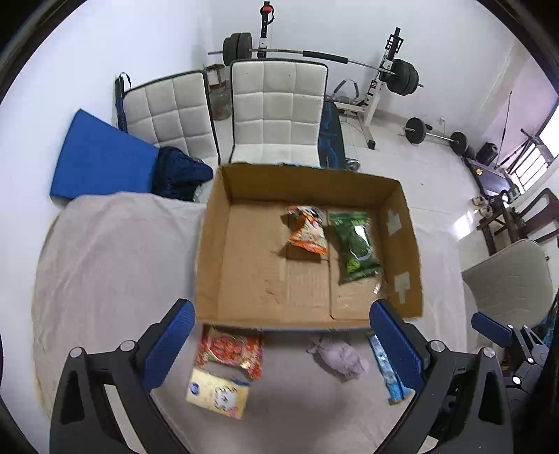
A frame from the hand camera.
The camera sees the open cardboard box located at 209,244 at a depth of 30.6 centimeters.
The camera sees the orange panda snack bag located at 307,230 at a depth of 35.5 centimeters.
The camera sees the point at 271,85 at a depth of 69.0 centimeters.
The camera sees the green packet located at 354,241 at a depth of 35.3 centimeters.
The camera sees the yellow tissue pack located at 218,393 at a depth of 24.8 centimeters.
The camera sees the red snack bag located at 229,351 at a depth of 29.0 centimeters.
